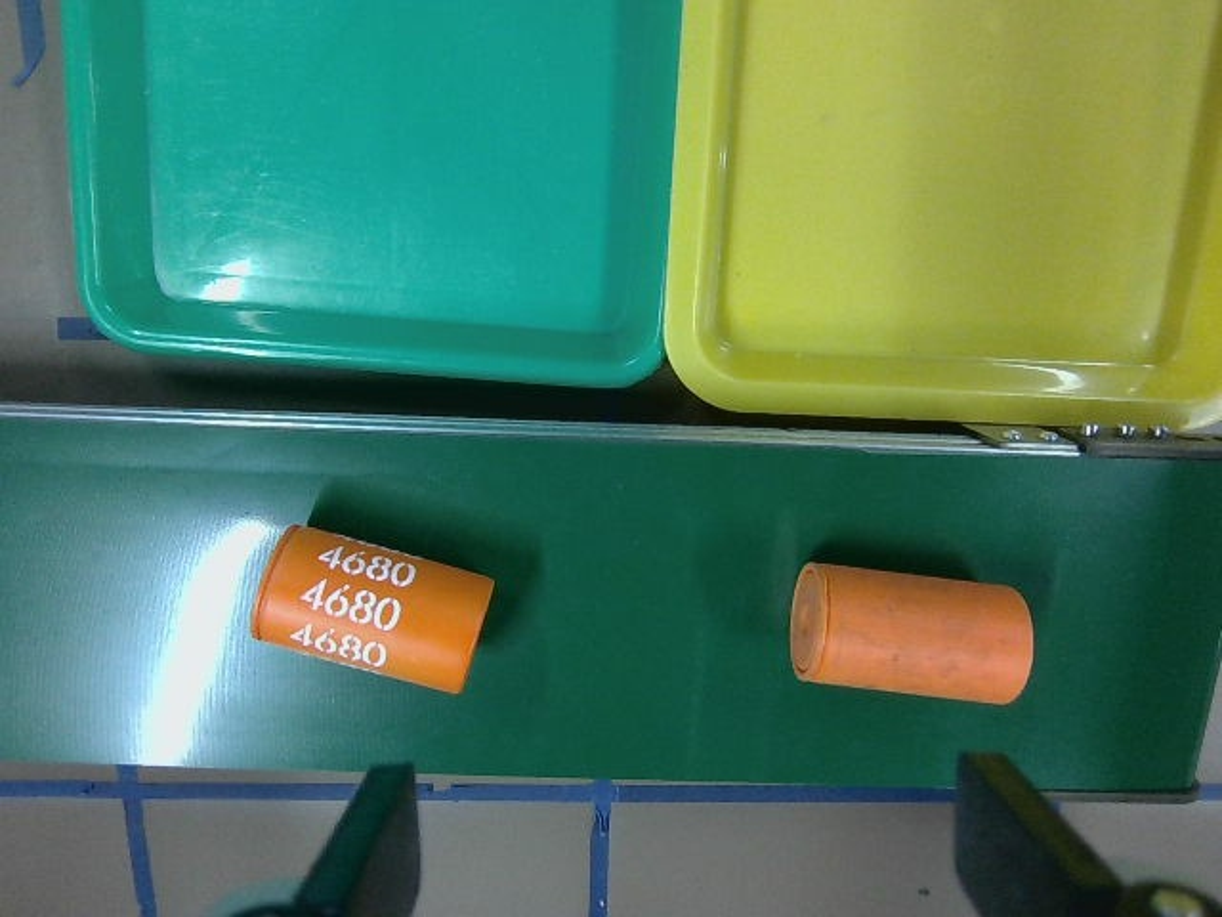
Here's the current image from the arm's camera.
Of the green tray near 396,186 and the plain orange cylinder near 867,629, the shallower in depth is the plain orange cylinder.
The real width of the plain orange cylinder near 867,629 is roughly 44 millimeters.
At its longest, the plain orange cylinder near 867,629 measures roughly 90 millimeters.
